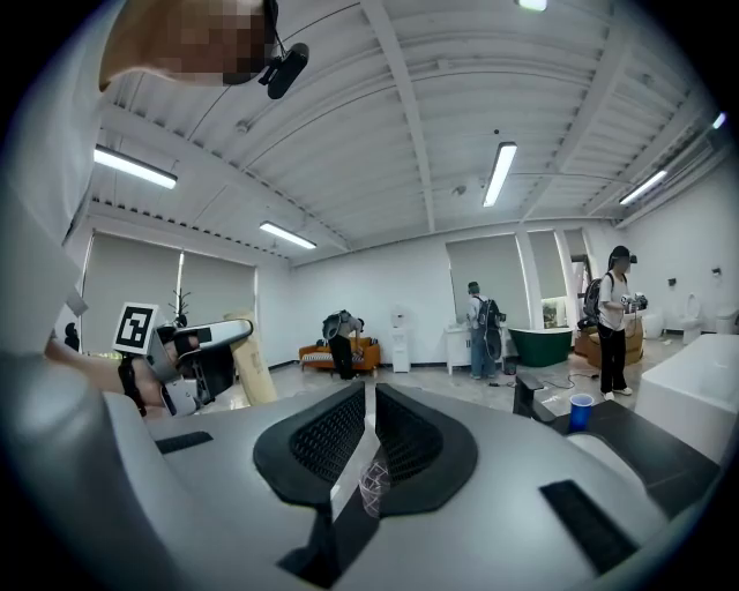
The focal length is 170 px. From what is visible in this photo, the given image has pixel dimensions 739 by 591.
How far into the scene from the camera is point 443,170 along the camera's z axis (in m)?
1.877

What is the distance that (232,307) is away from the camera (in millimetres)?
3220

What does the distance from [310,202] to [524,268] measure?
4.072 m

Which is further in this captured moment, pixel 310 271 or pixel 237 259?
pixel 310 271

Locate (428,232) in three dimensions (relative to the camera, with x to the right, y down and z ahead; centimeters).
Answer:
(115.0, -129.0, 327.0)

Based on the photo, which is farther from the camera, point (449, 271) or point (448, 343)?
point (449, 271)

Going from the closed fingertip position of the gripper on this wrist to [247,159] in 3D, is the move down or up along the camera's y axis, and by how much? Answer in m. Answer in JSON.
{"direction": "up", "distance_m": 1.550}

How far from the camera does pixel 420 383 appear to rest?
2.493 meters

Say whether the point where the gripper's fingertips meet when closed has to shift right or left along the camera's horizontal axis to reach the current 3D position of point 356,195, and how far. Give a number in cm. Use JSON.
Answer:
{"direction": "left", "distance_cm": 21.2}

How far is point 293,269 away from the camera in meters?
4.590

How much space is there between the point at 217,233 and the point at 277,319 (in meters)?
2.382

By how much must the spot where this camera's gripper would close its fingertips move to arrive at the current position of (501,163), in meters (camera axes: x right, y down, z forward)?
(1.357, -1.442, 1.183)

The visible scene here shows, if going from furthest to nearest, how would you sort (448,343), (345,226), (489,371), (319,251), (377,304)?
(319,251), (377,304), (345,226), (448,343), (489,371)

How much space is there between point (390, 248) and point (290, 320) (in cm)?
317.5

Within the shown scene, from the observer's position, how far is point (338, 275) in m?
4.086

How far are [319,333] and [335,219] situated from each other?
2.642 m

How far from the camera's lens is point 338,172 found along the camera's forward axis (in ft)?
6.104

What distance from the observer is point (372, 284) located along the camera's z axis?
149.15 inches

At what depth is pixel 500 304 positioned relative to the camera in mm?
2946

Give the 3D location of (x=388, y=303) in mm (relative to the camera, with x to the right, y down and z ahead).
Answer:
(364, 120, 3638)

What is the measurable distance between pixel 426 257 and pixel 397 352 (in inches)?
78.00

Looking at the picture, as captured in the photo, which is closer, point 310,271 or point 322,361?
point 322,361

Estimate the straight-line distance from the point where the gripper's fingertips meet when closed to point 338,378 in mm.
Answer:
3388

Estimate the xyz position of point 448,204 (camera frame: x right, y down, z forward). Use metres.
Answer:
(1.331, -1.592, 2.661)

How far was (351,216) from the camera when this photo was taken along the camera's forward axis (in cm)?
288.5

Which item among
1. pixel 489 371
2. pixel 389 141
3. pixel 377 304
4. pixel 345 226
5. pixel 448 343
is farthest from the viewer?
pixel 377 304

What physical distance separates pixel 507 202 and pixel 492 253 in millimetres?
1023
